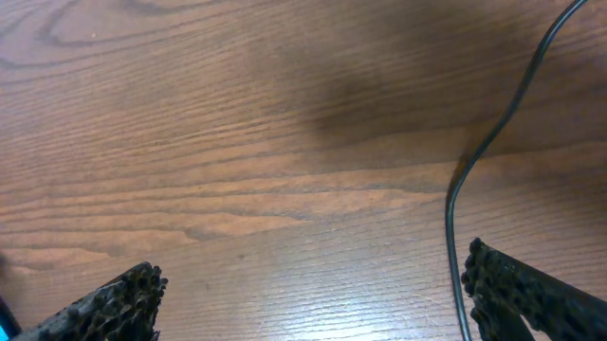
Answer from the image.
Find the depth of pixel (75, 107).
12.1 in or so.
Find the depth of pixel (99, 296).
3.0 in or so.
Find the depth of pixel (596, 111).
7.8 in or so.
